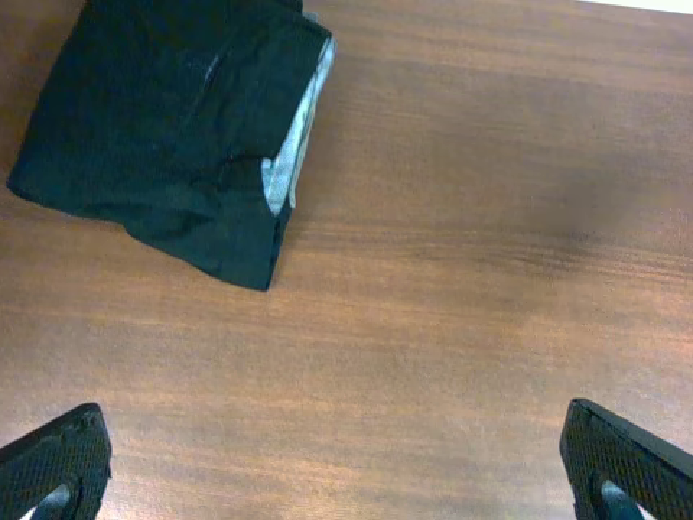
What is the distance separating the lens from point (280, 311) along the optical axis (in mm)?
500

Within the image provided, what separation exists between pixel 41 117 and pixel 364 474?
46.7 centimetres

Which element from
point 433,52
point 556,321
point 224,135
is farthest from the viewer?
point 433,52

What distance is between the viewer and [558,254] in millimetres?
551

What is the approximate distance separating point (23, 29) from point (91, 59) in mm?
217

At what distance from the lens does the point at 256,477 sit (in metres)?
0.449

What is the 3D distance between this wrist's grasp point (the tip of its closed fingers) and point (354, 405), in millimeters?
399

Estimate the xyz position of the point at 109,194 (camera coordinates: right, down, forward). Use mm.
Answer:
(-225, -62, 438)

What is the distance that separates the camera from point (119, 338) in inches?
18.76

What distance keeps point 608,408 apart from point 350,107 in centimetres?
45.3

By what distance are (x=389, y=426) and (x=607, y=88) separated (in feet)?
1.742

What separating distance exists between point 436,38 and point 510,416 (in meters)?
0.489

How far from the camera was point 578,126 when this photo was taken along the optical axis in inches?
24.05

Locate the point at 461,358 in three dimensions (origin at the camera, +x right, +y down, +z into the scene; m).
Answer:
(0.123, 0.106, 0.503)

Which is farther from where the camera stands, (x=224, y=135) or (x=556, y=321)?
(x=556, y=321)

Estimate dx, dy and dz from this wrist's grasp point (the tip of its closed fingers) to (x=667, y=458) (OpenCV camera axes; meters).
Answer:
(0.049, -0.005, -0.027)

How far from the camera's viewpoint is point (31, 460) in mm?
71

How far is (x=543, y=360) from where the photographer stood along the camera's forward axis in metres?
0.510

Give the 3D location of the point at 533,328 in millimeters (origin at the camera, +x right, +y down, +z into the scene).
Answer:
(207, 76, 520)

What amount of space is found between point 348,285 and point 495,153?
0.253 m

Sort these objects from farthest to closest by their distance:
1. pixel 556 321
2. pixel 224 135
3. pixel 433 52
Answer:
pixel 433 52
pixel 556 321
pixel 224 135

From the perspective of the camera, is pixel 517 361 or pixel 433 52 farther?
pixel 433 52

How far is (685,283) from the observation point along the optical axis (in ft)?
1.815

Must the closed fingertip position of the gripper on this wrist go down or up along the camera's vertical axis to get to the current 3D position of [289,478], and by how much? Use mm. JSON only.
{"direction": "down", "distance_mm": 178}

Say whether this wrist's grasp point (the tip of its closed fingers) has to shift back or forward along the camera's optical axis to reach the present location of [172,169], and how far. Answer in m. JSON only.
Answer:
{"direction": "forward", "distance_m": 0.347}

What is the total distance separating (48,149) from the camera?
1.429 ft

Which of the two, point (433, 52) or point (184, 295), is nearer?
point (184, 295)
